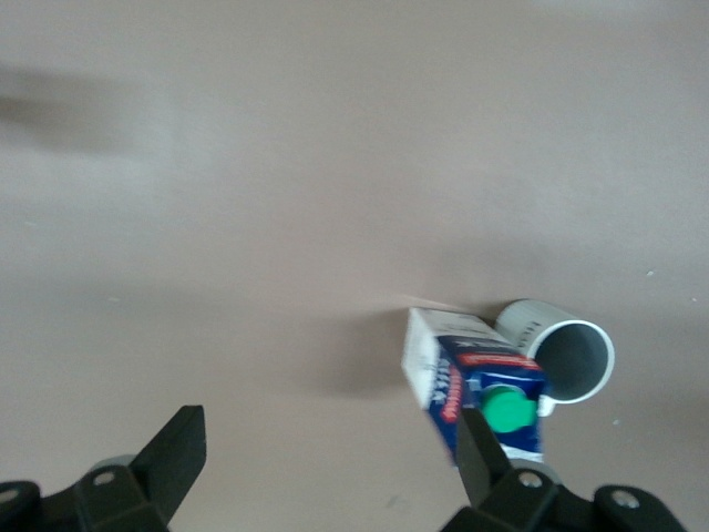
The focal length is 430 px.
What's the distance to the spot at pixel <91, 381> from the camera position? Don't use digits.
forty-eight centimetres

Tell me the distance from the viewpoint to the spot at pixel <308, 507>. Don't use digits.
fifty-two centimetres

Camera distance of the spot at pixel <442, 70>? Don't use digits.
forty-four centimetres

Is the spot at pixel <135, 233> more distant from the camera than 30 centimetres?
yes

